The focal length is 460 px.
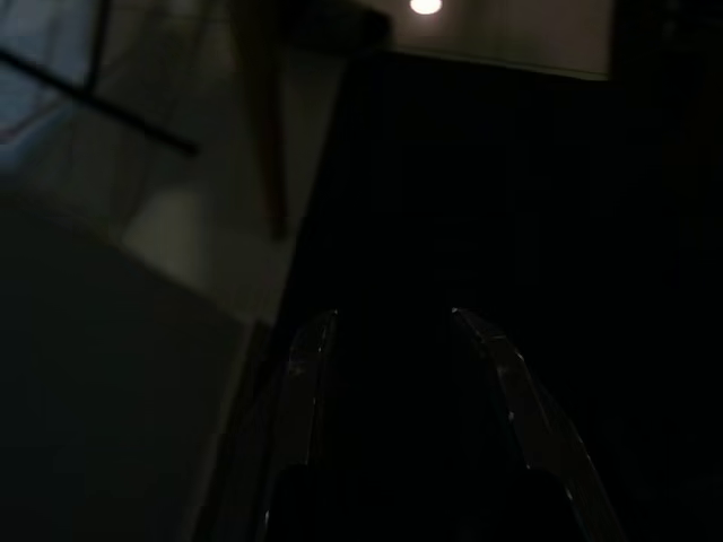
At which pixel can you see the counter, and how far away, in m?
(520,40), 0.897 m

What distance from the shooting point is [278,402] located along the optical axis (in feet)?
0.25

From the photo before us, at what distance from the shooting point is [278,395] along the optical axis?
0.08 metres

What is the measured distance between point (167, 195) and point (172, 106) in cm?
19.4

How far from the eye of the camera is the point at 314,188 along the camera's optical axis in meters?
0.85

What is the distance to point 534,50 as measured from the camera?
88.7cm

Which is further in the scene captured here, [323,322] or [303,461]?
[323,322]

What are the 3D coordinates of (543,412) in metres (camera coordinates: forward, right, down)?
(0.073, 0.028, 0.023)

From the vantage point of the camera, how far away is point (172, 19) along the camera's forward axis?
993 mm

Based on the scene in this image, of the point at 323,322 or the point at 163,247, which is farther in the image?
the point at 163,247

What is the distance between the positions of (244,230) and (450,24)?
580 mm

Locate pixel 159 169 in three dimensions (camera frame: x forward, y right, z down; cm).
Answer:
(88.6, -40.1, -18.9)

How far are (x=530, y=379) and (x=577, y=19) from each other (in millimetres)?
1037

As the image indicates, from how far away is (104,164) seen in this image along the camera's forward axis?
0.90 metres

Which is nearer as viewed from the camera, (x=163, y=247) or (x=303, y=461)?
(x=303, y=461)

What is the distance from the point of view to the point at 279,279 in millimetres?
805

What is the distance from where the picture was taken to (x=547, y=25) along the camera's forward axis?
2.958ft
